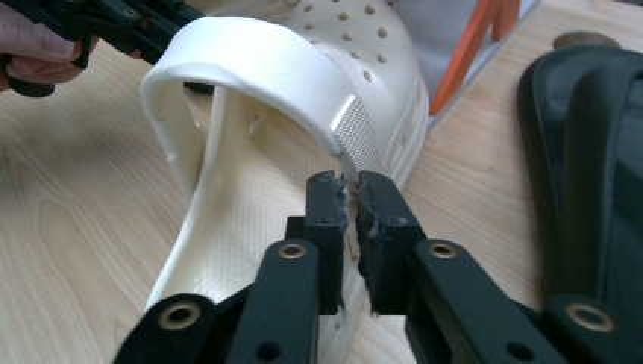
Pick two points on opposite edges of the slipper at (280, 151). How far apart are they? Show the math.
Actual size ~ 14.3 cm
Edge pixels: (168, 156), (421, 146)
Apparent size = sqrt((421 - 168)**2 + (156 - 146)**2) = 253 px
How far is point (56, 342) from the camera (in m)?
0.184
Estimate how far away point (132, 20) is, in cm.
16.6
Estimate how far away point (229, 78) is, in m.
0.112
